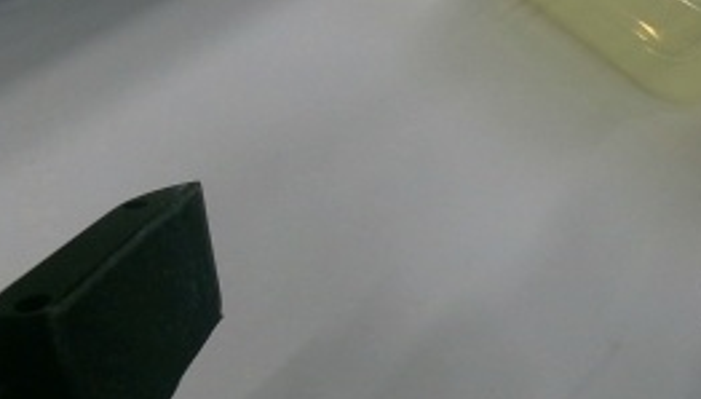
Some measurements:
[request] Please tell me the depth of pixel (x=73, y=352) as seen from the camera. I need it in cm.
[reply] Approximately 6.8 cm.
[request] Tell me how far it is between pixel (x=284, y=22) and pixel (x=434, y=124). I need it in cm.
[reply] Approximately 6.1 cm.
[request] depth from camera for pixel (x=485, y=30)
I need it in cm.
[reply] Approximately 18.2 cm.
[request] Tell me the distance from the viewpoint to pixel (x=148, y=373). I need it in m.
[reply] Approximately 0.082 m.
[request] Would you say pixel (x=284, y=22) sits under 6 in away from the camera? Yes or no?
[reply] No.
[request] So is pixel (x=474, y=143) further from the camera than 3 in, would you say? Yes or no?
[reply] Yes.
